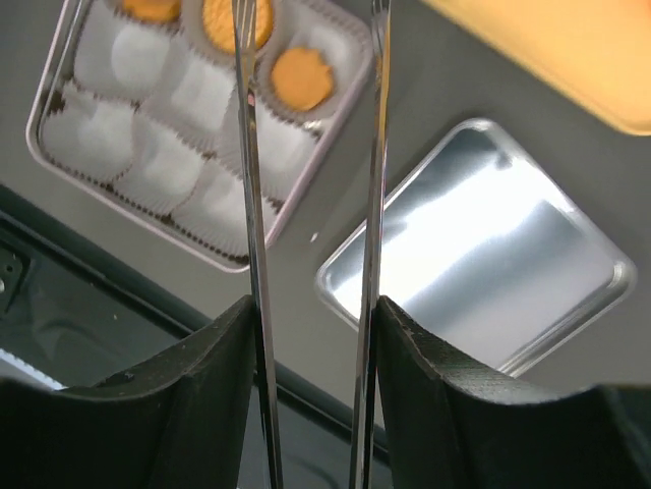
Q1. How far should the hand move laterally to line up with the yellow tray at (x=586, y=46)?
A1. 18.3 cm right

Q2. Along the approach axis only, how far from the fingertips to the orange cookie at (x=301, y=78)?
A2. around 18.4 cm

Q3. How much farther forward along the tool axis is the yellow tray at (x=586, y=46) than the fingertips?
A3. around 19.7 cm

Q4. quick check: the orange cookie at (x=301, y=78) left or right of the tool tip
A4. left

